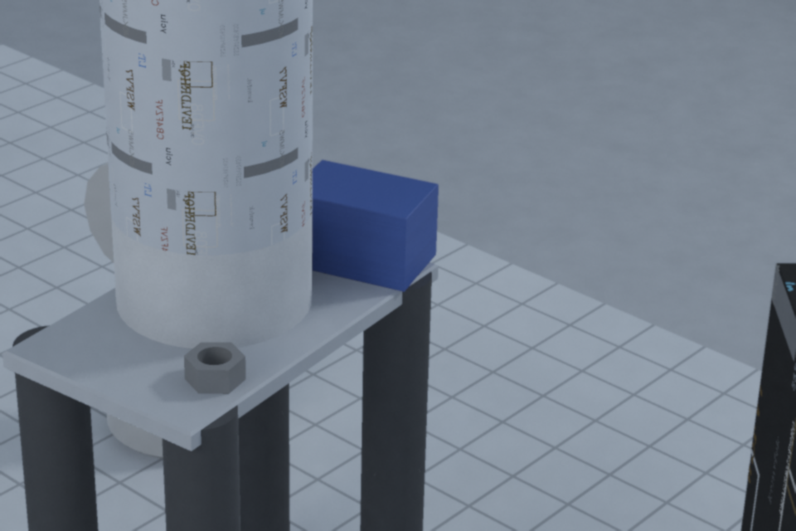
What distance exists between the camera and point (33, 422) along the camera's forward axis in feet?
2.398

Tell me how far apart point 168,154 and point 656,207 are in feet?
7.457

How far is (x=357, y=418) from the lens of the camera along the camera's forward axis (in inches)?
39.98

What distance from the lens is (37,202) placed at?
1.220 meters

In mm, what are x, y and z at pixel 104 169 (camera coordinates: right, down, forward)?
(-139, -45, 920)

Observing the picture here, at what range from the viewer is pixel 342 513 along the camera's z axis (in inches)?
37.12

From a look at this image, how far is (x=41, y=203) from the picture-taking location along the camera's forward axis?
1.220 m

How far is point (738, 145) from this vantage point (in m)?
3.109

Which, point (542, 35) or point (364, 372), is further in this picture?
point (542, 35)

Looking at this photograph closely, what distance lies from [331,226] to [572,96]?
2.531m

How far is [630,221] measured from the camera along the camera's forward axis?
2.873 metres

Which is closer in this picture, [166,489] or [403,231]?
[166,489]

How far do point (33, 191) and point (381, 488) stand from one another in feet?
1.621

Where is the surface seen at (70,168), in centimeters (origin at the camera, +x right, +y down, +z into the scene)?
(-21.3, -6.3, 126.3)

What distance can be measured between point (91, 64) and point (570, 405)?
95.35 inches

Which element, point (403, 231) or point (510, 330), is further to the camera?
point (510, 330)

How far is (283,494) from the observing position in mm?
876
